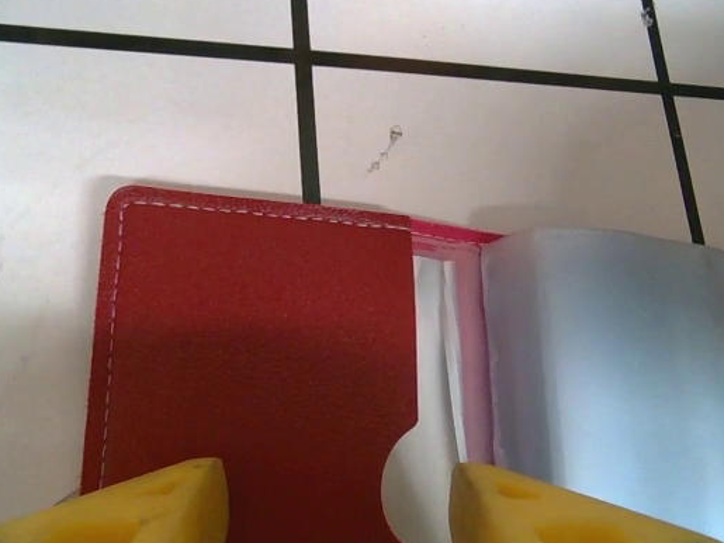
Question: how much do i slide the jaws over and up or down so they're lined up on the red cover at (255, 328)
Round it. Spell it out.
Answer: One centimetre left, then two centimetres up.

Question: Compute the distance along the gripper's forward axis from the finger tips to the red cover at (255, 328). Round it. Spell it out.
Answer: Two centimetres.

